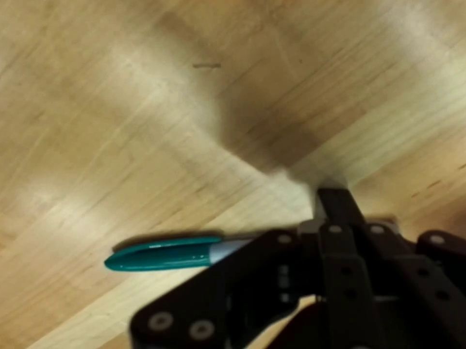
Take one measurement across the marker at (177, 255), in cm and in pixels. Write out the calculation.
Physical size: about 1.4 cm
Edges: (176, 239), (179, 268)
Size in pixels = sqrt((179 - 176)^2 + (268 - 239)^2) = 29 px
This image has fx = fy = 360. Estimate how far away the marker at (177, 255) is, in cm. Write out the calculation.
Distance from the camera = focal length * physical size / size in pixels = 360 * 1.4 / 29 = 17.4 cm
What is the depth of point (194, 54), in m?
0.136
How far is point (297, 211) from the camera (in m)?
0.170
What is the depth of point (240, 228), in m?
0.175
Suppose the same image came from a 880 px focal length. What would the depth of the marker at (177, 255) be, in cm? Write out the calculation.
Distance from the camera = focal length * physical size / size in pixels = 880 * 1.4 / 29 = 42.5 cm
